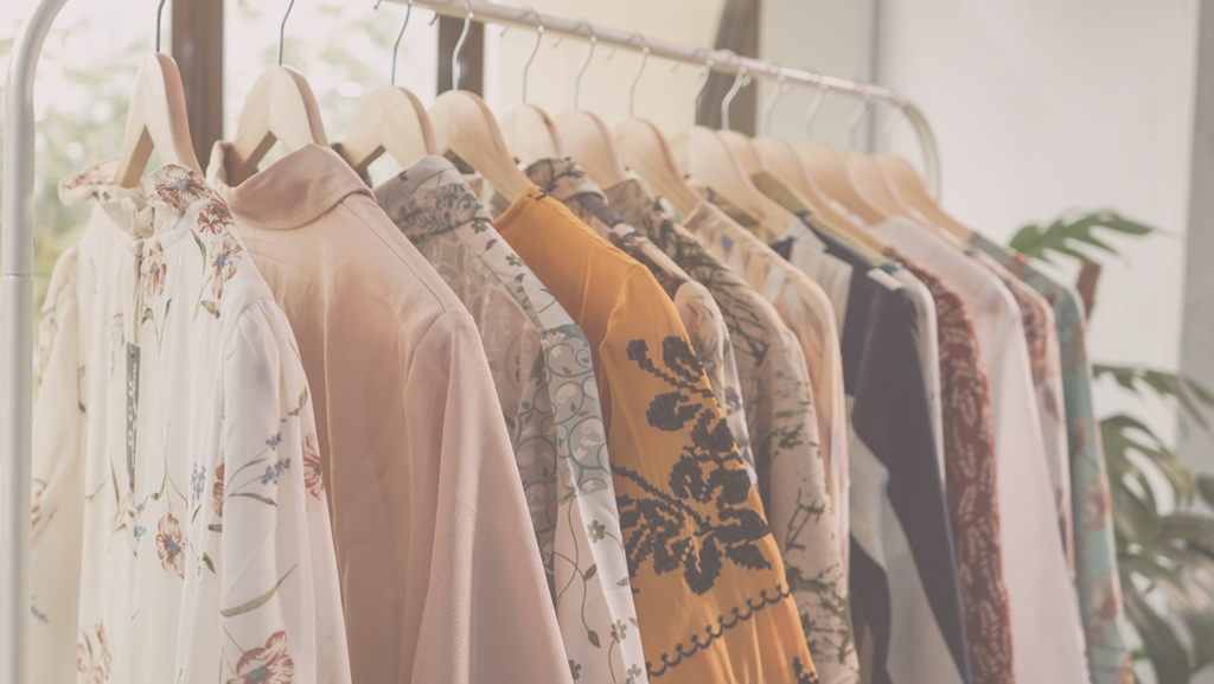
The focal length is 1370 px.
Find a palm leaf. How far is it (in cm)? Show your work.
Pixel: (1074, 235)
Endpoints: (1011, 245), (1155, 229)
Span in the image = sqrt((1155 - 1011)^2 + (245 - 229)^2) = 145 px
True span ≈ 22.4 cm
Distance from the camera = focal length * true span / span in the image = 1370 * 22.4 / 145 = 211.6 cm
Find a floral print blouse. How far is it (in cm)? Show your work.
Pixel: (806, 330)
Endpoints: (708, 202), (847, 567)
Span in the image = sqrt((847 - 708)^2 + (567 - 202)^2) = 391 px
True span ≈ 39.0 cm
Distance from the camera = focal length * true span / span in the image = 1370 * 39.0 / 391 = 136.6 cm
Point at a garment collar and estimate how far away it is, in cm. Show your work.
Pixel: (287, 187)
Endpoints: (215, 189), (364, 184)
Span in the image = sqrt((364 - 215)^2 + (189 - 184)^2) = 149 px
True span ≈ 12.8 cm
Distance from the camera = focal length * true span / span in the image = 1370 * 12.8 / 149 = 117.7 cm
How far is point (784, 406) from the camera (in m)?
1.32
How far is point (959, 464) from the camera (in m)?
1.45
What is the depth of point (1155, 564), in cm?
194.0
